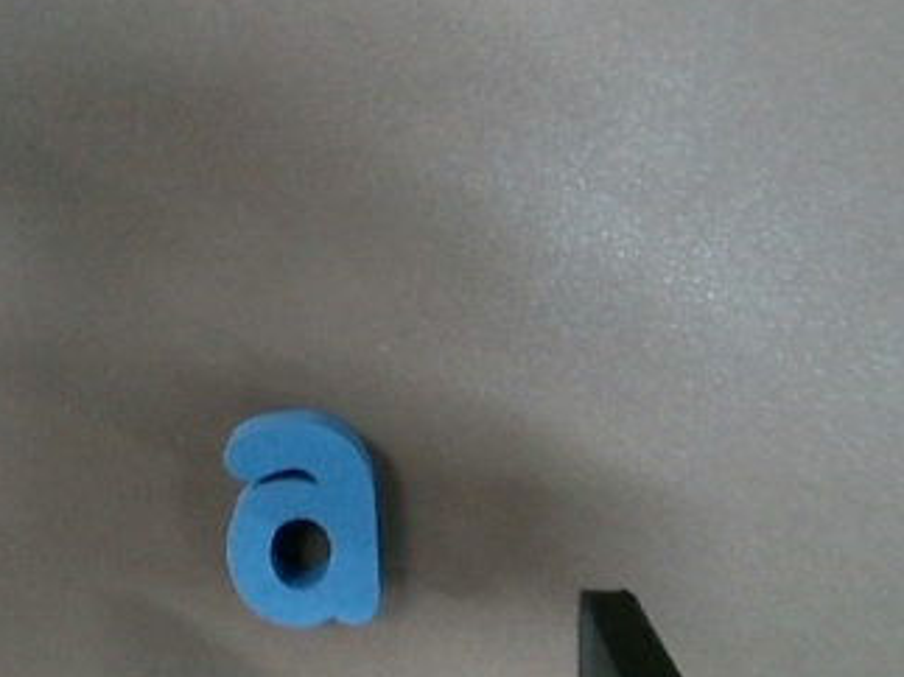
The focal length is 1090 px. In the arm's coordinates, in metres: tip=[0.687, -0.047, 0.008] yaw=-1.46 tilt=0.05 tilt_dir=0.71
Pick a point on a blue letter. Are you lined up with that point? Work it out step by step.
Blue letter: pixel (300, 462)
Spot straight below the gripper: (264, 598)
Error right in the image ≈ 0.006 m
Error up in the image ≈ 0.021 m
Image right, in the arm's axes = (cos(yaw), sin(yaw)) = (cos(-1.46), sin(-1.46)) = (0.111, -0.994)
Image up, in the arm's axes = (-sin(yaw), cos(yaw)) = (0.994, 0.111)
Move = error right · image right + error up · image up = 0.006 · (0.111, -0.994) + 0.021 · (0.994, 0.111) = (0.022, -0.004) m
New position = tip + move = (0.687, -0.047) + (0.022, -0.004) = (0.709, -0.051) m
Length of the move = √(0.022² + (-0.004)²) = 0.022 m
Lined up (within 0.02 m)? 0.022 ≥ 0.02, so no
